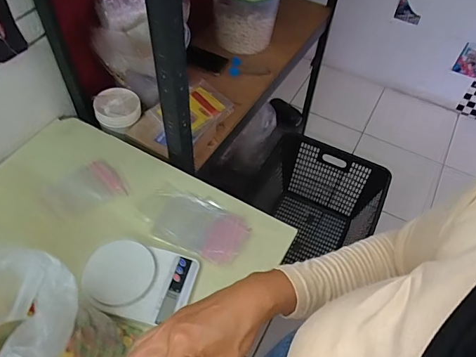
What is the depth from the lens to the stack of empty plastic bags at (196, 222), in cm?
75.5
